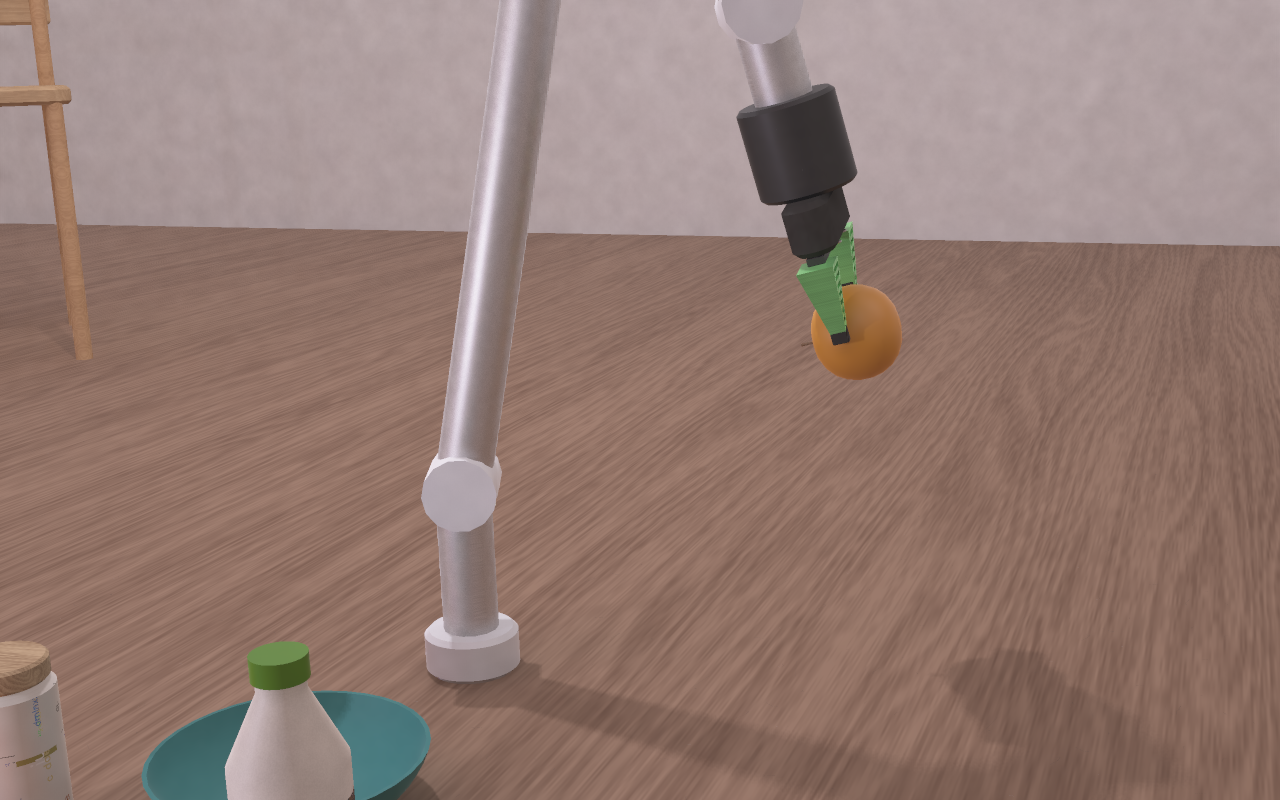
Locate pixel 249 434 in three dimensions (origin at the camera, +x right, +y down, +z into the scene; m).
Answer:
(-0.524, 0.046, 1.915)

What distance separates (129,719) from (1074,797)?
2.249ft

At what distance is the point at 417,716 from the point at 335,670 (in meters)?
0.210

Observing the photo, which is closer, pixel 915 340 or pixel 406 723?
pixel 406 723

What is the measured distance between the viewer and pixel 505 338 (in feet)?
3.544

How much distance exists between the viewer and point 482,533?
3.649 ft

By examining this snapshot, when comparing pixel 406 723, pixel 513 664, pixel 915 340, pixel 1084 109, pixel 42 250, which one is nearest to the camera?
pixel 406 723

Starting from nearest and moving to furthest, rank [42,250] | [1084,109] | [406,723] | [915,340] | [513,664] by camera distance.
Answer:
1. [406,723]
2. [513,664]
3. [915,340]
4. [1084,109]
5. [42,250]

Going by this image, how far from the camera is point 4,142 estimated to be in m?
4.738

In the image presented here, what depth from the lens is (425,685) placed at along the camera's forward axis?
112.3cm

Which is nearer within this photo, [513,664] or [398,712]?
[398,712]

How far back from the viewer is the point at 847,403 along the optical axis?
1.982 meters

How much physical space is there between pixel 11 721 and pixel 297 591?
1.548ft

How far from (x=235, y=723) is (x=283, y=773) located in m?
0.314

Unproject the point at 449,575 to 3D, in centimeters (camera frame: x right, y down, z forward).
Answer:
(-14.9, 13.7, 111.8)

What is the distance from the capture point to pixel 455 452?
109.2cm

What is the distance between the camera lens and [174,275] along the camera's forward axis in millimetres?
3446

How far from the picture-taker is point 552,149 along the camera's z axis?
4.000 metres

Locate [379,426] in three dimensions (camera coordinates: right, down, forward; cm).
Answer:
(-35.3, 3.6, 193.6)

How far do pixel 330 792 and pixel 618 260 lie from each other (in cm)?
280.9

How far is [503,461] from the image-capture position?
68.78 inches

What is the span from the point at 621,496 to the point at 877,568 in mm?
351

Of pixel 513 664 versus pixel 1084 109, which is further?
pixel 1084 109
